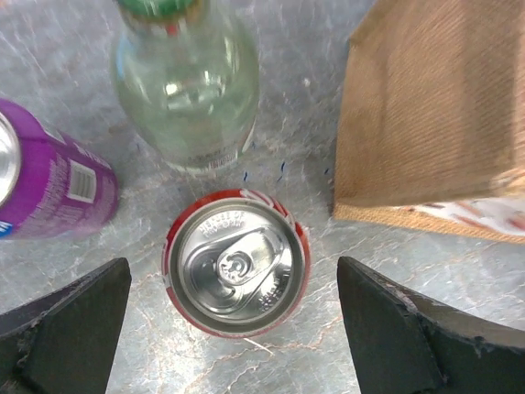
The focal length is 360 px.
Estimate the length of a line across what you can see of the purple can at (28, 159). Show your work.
Actual size ≈ 5.8 cm
Edges: (28, 112), (28, 237)
Apparent size = 237 - 112 = 125 px
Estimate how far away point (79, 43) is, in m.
0.260
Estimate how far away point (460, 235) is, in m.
0.252
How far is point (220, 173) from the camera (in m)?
0.255
